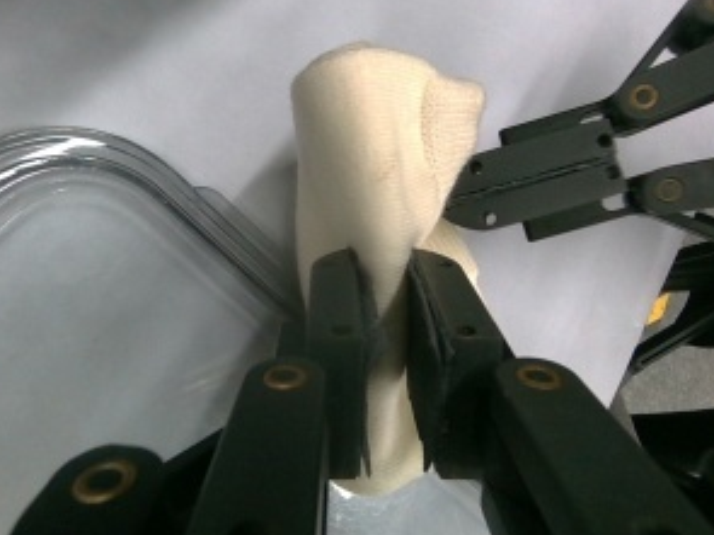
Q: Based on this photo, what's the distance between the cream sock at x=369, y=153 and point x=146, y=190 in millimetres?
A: 59 millimetres
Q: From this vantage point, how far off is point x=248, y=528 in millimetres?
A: 49 millimetres
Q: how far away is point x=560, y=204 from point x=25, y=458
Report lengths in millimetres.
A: 121 millimetres
